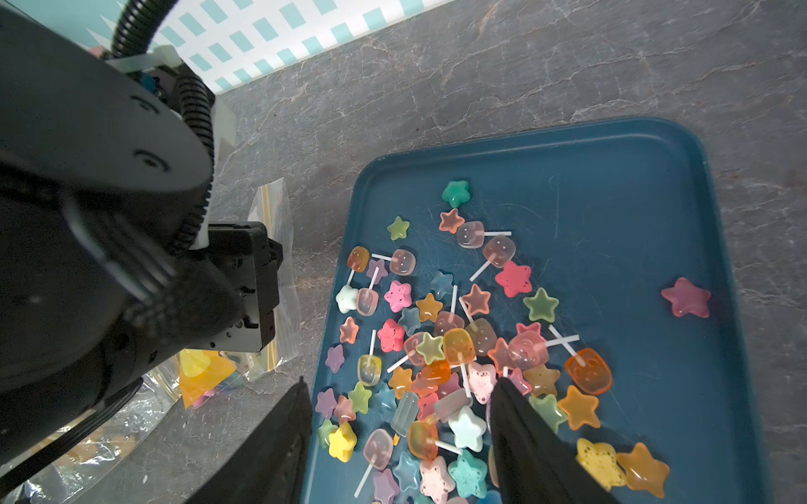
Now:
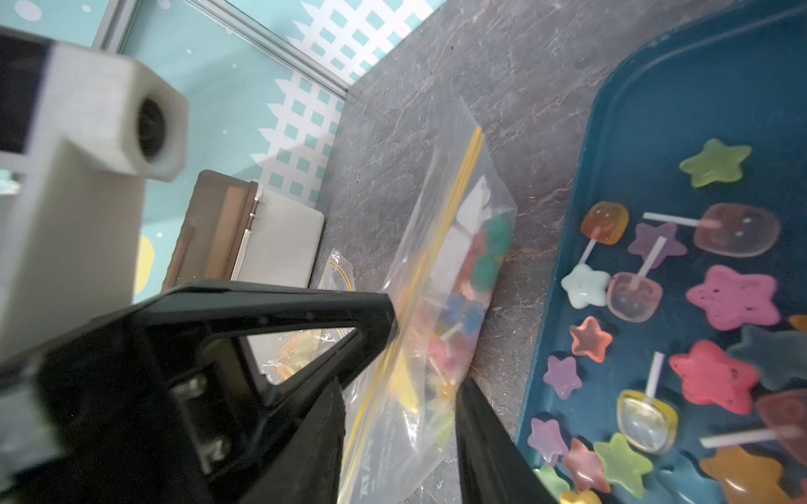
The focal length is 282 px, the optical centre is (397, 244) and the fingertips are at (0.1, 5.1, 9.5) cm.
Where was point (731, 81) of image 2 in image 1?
[406, 188]
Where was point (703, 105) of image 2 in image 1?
[396, 197]
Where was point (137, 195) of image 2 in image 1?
out of view
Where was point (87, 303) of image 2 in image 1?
out of view
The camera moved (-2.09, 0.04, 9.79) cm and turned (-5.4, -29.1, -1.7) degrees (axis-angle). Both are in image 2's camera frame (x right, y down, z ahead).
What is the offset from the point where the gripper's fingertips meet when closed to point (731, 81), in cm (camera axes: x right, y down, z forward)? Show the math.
Match in image 1: (406, 188)
Lens distortion: small
With the camera's turn undone = (406, 188) rotated by (5.4, 29.1, 1.7) degrees = (571, 150)
Shift in x = 571 - 731 = -160 px
Pixels from centre = 571 - 397 = 174 px
Depth = (focal length × move right - pixels from centre × move ahead) / shift = (282 × (-2.09) - 174 × 9.79) / (-160) = (-589.38 - 1703.46) / (-160) = -2292.84 / (-160) = 14.3 cm
Right of the camera ≈ 17.0 cm
Down from the camera ≈ -7.7 cm
From the fingertips = (right, down, depth) - fingertips = (17.0, -7.7, 14.3) - (0.1, 5.1, 9.5) = (16.9, -12.8, 4.8) cm
Would the fingertips close on that exact spot? no
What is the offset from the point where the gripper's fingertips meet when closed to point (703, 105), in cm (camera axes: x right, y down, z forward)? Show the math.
Match in image 1: (396, 197)
Lens distortion: small
With the camera's turn undone = (396, 197) rotated by (5.4, 29.1, 1.7) degrees = (557, 162)
Shift in x = 557 - 703 = -146 px
Pixels from centre = 557 - 397 = 160 px
Depth = (focal length × move right - pixels from centre × move ahead) / shift = (282 × (-2.09) - 160 × 9.79) / (-146) = (-589.38 - 1566.4) / (-146) = -2155.78 / (-146) = 14.8 cm
Right of the camera ≈ 16.1 cm
Down from the camera ≈ -6.8 cm
From the fingertips = (right, down, depth) - fingertips = (16.1, -6.8, 14.8) - (0.1, 5.1, 9.5) = (16.0, -11.9, 5.3) cm
Would the fingertips close on that exact spot? no
